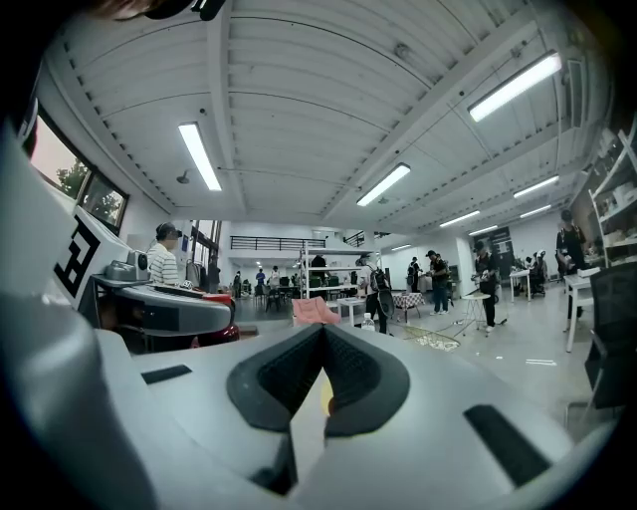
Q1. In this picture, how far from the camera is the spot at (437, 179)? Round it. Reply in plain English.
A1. Looking through the camera, the spot at (437, 179) is about 2.4 m away.

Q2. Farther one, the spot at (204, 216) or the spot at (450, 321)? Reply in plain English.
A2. Checking the spot at (204, 216) against the spot at (450, 321), the farther from the camera turns out to be the spot at (204, 216).

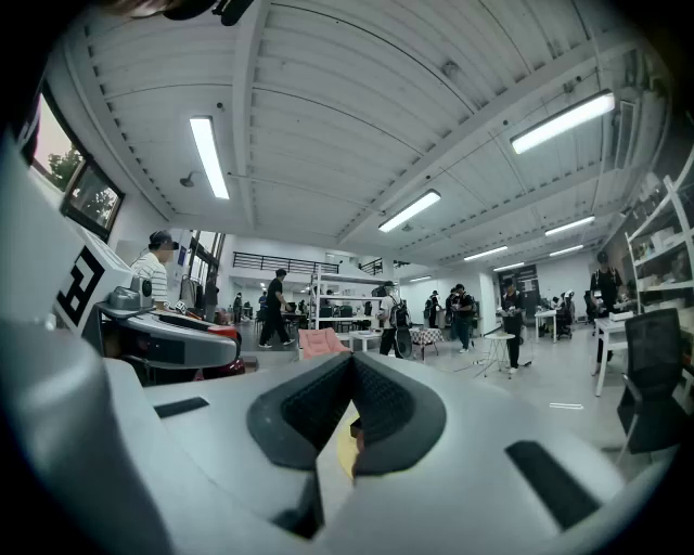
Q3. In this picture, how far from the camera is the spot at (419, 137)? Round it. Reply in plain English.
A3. Looking through the camera, the spot at (419, 137) is about 1.4 m away.

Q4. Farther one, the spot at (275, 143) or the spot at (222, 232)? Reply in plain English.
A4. Checking the spot at (275, 143) against the spot at (222, 232), the farther from the camera turns out to be the spot at (222, 232).

